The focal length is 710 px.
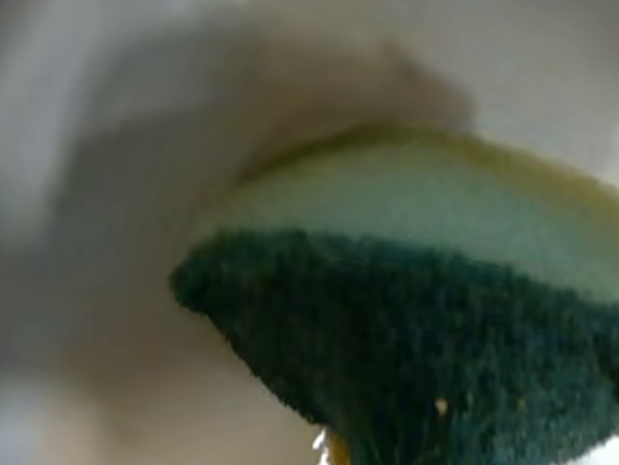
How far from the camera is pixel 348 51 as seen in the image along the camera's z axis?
0.091m

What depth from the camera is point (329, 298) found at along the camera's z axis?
0.253ft

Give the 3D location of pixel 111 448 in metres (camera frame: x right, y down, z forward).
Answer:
(-0.025, 0.028, 0.098)

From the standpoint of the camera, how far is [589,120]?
10.1 cm

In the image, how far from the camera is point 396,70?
0.304ft

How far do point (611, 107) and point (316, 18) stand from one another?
4.7 cm

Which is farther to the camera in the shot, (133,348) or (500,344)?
(133,348)

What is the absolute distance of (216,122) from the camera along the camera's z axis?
0.295 feet

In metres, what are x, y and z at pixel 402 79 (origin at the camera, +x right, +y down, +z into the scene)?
(0.013, -0.020, 0.093)

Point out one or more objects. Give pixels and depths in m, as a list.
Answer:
- green-and-yellow scouring sponge (457, 342): 0.074 m

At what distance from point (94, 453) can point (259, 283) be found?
36 millimetres

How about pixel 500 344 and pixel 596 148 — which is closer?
pixel 500 344

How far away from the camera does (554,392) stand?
76 millimetres

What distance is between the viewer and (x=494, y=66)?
0.095 meters

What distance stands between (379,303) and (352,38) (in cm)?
3.6

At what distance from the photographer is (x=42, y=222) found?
8.9cm
